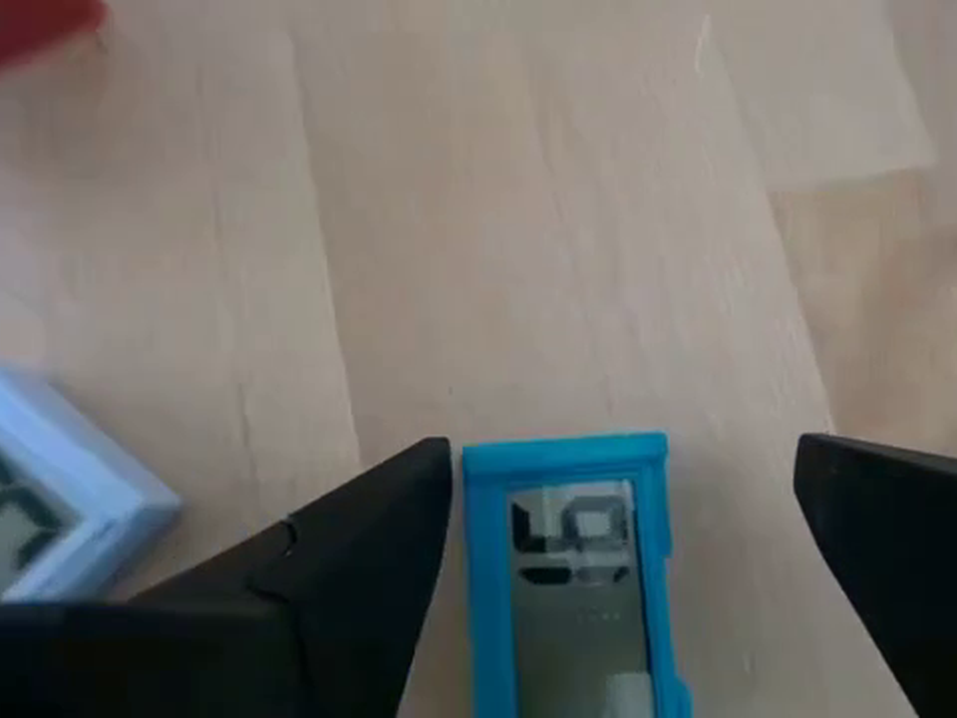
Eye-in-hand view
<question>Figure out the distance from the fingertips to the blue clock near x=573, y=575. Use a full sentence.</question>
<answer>Right now, the blue clock near x=573, y=575 is 2.0 centimeters from the gripper tips.</answer>
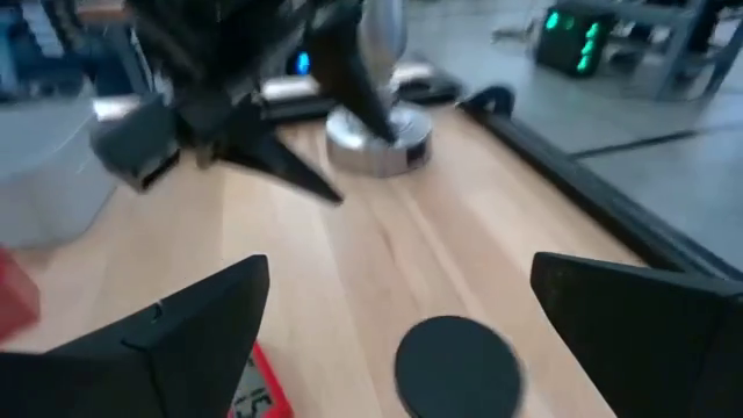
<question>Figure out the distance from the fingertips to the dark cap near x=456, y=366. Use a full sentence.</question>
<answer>Right now, the dark cap near x=456, y=366 is 5.2 centimeters from the gripper tips.</answer>
